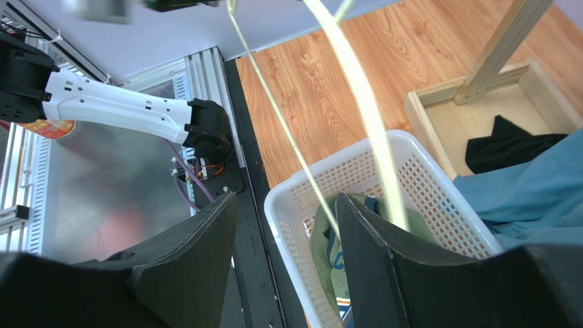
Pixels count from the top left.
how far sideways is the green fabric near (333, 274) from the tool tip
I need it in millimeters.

right 77

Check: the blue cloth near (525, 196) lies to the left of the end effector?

no

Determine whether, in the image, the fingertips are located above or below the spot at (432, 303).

above

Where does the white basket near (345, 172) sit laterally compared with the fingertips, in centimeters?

right 9.6

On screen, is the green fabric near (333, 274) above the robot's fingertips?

no

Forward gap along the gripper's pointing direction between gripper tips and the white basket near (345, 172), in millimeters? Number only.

221

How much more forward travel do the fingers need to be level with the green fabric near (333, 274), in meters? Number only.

0.087

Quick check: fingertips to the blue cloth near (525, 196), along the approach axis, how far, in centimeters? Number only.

13.6

